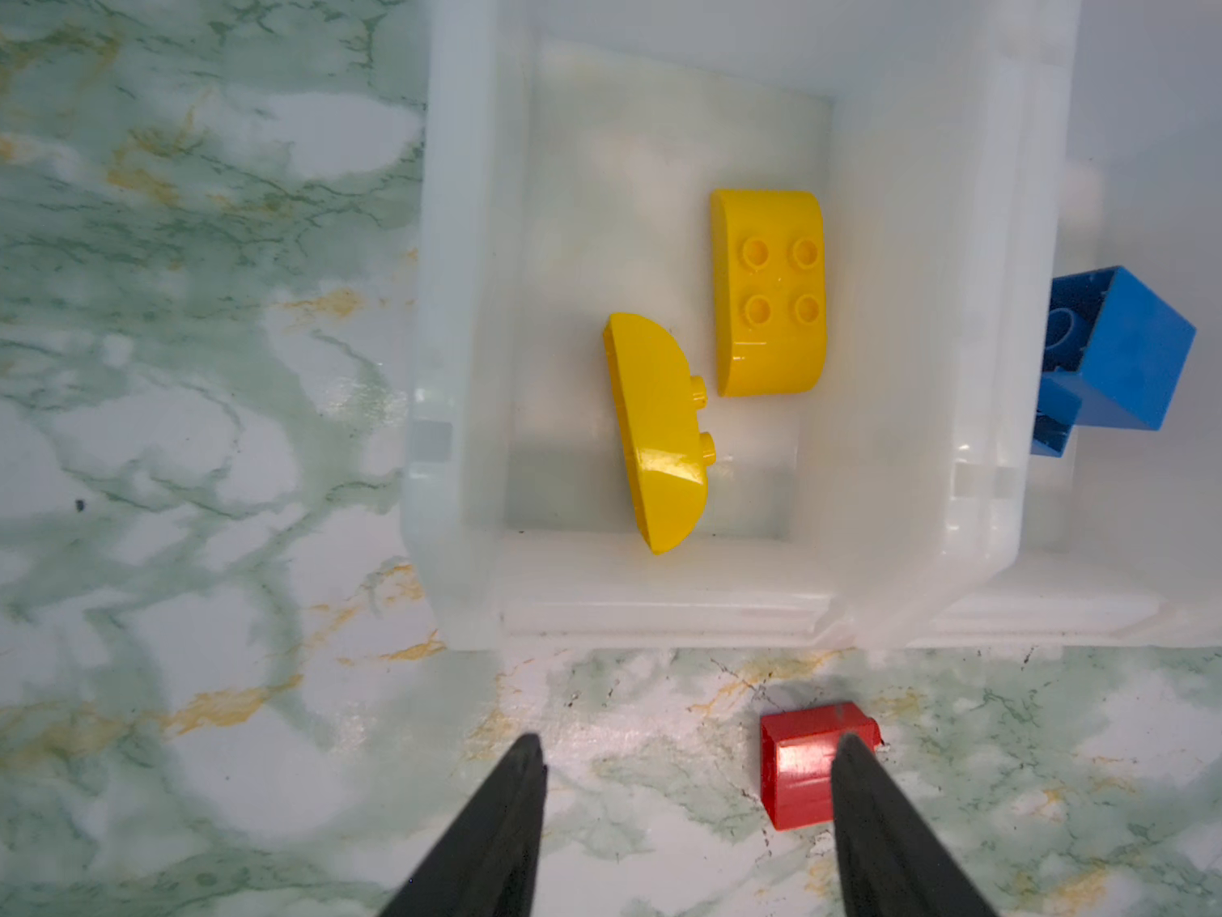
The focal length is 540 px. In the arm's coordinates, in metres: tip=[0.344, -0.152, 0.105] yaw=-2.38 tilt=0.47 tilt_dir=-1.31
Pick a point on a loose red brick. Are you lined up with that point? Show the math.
Loose red brick: at (799, 766)
Spot straight below the gripper: (625, 632)
Error right in the picture ≈ 0.064 m
Error up in the picture ≈ -0.058 m
Picture right, in the arm's axes = (cos(yaw), sin(yaw)) = (cos(-2.38), sin(-2.38)) = (-0.724, -0.690)
Picture up, in the arm's axes = (-sin(yaw), cos(yaw)) = (0.690, -0.724)
Move = error right × picture right + error up × picture up = 0.064 × (-0.724, -0.690) + (-0.058) × (0.690, -0.724) = (-0.086, -0.002) m
Goal = tip + move = (0.344, -0.152) + (-0.086, -0.002) = (0.258, -0.154) m
Distance to move = √((-0.086)² + (-0.002)²) = 0.086 m
Lined up (within 0.02 m)? 0.086 ≥ 0.02, so no
